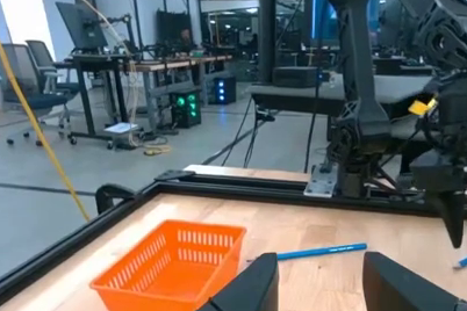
Prompt: Compute the distance from the fingertips to the orange tray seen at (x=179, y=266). Give it in m. Tell me briefly.
Response: Around 0.408 metres, I'd say.

